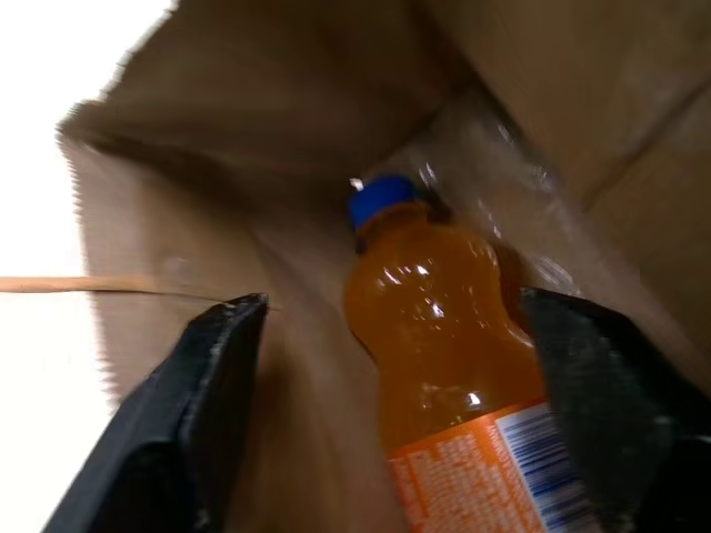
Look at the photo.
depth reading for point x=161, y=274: 10.7 centimetres
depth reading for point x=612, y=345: 6.9 centimetres
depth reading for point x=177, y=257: 10.8 centimetres
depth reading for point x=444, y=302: 11.7 centimetres
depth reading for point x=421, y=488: 10.2 centimetres
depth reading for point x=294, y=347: 11.8 centimetres
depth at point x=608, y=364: 6.8 centimetres
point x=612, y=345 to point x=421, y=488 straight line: 5.7 centimetres
